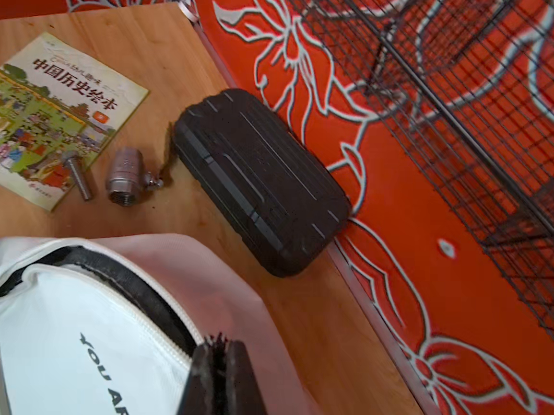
how far away is the spot at [369, 378] from the camera in this shot
(in cm)
approximately 44.2 cm
What's the camera's distance to the spot at [408, 192], in cm?
approximately 40.5 cm
How far is the spot at [304, 370] from me, looking through this camera, in cm?
approximately 41.2 cm
What's the distance from my viewpoint to the spot at [477, 111], in cm?
approximately 31.9 cm
Give the 3D distance separating the spot at [477, 111] and the spot at [369, 378]. (in cm)
approximately 30.9 cm
Measure how far the spot at [370, 4] and the spot at [244, 252] are from each other. (in cm)
approximately 31.0 cm
Determine whether the spot at [370, 4] is positioned farther from the camera than the spot at [109, 78].
nope
